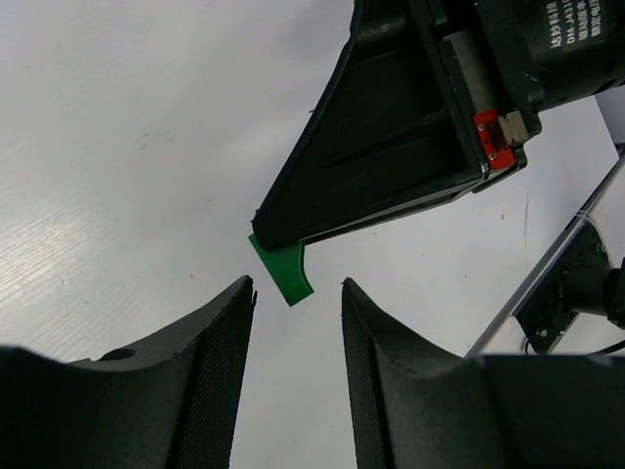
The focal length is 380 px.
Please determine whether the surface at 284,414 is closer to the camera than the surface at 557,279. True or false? true
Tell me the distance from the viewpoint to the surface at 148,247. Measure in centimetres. 30 centimetres
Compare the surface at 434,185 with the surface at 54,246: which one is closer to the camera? the surface at 434,185
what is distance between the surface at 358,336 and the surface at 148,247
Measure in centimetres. 26 centimetres
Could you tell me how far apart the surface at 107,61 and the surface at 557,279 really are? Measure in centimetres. 56 centimetres
